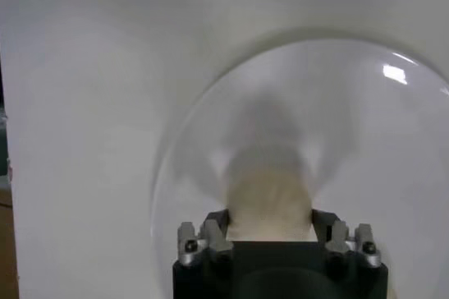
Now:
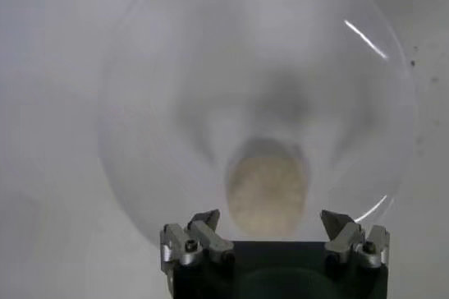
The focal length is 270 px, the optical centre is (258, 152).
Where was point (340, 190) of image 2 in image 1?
[428, 282]
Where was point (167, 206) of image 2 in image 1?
out of view
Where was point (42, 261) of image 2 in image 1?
out of view
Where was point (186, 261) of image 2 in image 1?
on the gripper
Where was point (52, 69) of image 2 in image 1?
[98, 195]
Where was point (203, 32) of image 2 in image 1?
[261, 135]
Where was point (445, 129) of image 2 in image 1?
out of view
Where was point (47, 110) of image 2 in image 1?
[97, 241]
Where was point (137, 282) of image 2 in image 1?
out of view
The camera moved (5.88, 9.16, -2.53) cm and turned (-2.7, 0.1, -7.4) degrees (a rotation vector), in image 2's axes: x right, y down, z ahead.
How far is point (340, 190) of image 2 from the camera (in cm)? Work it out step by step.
Same point in image 1: (428, 282)
Lens distortion: small
With the camera's turn undone = (428, 282) rotated by (2.7, -0.1, 7.4) degrees = (407, 287)
Shift in y = 287 - 190 = 97 px
Pixels from centre = 287 - 152 = 135 px
Depth = (focal length * move down - pixels from centre * move ahead) / shift = (270 * 9.16 - 135 * (-2.53)) / 97 = (2473.2 - (-341.55)) / 97 = 2814.75 / 97 = 29.0 cm
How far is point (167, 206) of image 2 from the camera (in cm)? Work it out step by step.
Same point in image 1: out of view, so can't triangulate
Estimated depth ~ 27.3 cm
